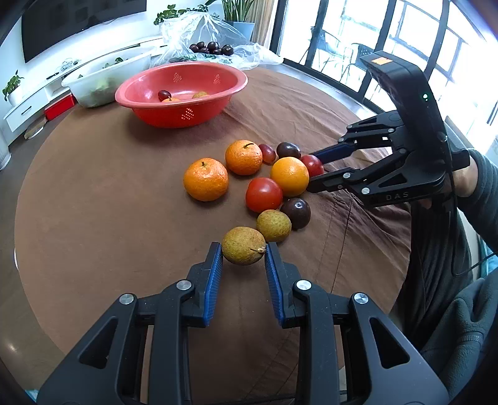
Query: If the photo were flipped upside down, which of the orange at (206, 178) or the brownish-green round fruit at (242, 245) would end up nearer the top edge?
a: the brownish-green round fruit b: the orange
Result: a
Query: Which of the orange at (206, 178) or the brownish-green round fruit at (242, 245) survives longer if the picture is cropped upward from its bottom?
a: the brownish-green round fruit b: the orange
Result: b
